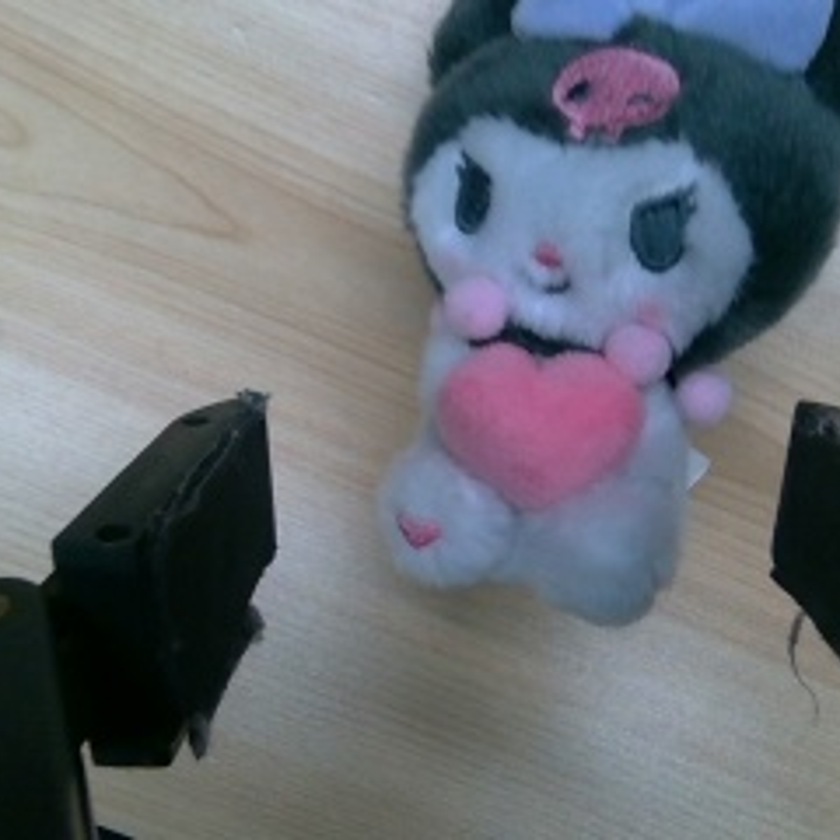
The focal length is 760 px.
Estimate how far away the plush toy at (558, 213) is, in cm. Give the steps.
Real span: about 6.5 cm
Edges: (415, 136), (768, 328)
Span in pixels = sqrt((768 - 415)^2 + (328 - 136)^2) = 402 px
Distance from the camera = focal length * real span / span in pixels = 760 * 6.5 / 402 = 12.3 cm
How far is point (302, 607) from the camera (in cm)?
16.7
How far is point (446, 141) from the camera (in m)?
0.12
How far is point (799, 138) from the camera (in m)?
0.11
